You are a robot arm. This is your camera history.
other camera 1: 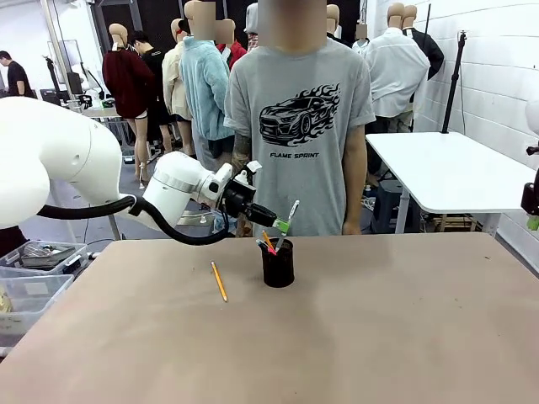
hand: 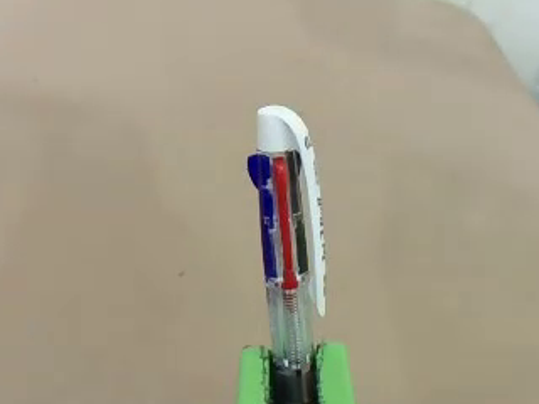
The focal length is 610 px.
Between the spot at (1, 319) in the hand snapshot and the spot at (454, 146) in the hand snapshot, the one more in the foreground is the spot at (1, 319) in the hand snapshot.
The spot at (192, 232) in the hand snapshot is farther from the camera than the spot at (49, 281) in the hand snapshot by 5.3 cm.
